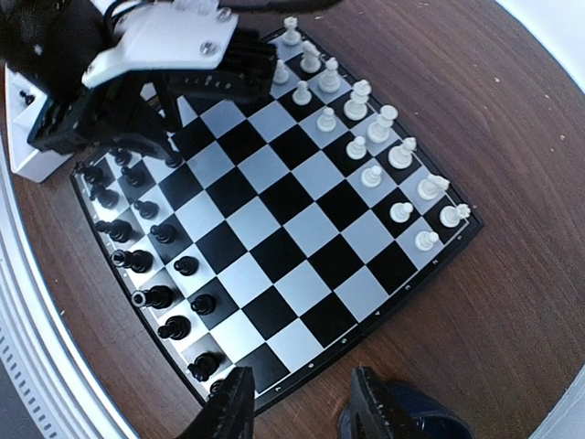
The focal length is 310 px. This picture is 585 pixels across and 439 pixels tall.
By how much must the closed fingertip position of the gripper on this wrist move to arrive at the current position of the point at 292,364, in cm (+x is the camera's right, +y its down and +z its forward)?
(-0.5, 5.7, 12.5)

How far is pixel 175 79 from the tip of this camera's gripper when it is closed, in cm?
13.8

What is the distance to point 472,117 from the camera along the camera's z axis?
27.9cm

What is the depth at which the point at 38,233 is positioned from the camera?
0.254m

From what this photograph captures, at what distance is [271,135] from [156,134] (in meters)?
0.101

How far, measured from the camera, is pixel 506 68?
0.972 feet

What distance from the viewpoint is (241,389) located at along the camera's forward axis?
0.265 ft

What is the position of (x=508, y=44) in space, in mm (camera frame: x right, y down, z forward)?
(286, -234, 306)

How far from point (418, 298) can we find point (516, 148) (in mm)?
200

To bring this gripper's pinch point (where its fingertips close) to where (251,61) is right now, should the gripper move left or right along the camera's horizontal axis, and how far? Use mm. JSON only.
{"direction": "left", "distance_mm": 21}

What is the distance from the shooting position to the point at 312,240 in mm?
237

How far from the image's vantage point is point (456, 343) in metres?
0.234

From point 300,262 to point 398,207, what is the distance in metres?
0.086

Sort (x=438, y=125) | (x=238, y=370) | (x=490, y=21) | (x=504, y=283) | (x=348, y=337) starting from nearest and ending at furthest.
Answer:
1. (x=238, y=370)
2. (x=348, y=337)
3. (x=504, y=283)
4. (x=438, y=125)
5. (x=490, y=21)

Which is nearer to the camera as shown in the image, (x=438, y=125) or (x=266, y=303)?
(x=266, y=303)

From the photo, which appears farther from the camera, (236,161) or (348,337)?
(236,161)

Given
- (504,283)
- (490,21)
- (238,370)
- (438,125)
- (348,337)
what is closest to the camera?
(238,370)

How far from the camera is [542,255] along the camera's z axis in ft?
0.816

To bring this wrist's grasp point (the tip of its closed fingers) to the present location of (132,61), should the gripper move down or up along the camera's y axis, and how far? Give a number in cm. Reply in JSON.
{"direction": "up", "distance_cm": 12.4}

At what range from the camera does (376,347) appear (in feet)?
0.769

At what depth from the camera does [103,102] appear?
128 millimetres

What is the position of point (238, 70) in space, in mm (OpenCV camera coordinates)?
(-26, -63, 122)

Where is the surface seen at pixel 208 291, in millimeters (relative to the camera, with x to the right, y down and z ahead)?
(-68, 57, 229)

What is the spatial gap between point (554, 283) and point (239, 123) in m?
0.354

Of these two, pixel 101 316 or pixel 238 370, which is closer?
pixel 238 370

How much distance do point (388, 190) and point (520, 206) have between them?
0.154 meters

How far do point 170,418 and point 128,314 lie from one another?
0.102 m
